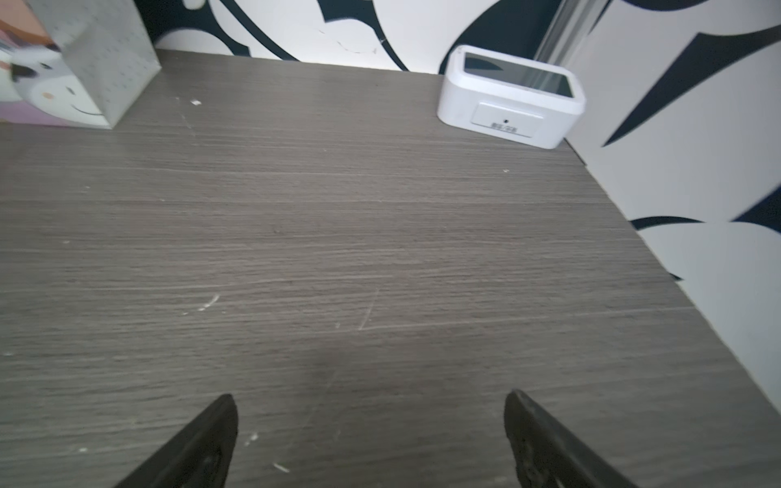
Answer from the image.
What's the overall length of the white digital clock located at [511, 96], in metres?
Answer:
0.137 metres
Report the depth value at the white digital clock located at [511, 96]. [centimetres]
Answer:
26.5 centimetres
